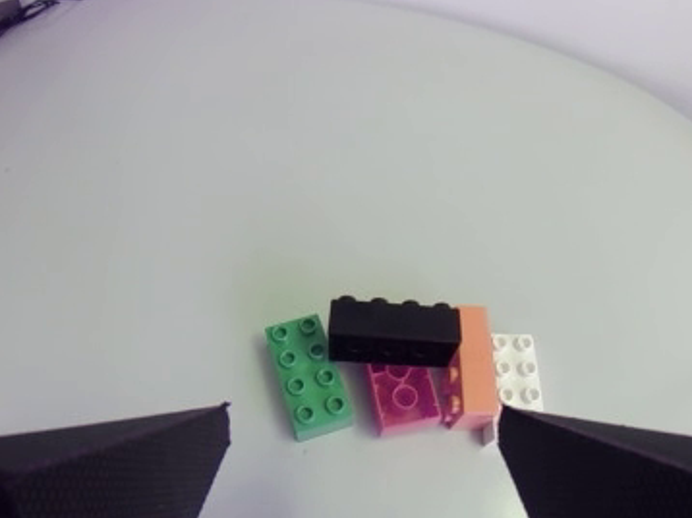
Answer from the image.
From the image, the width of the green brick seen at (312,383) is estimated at 3 cm.
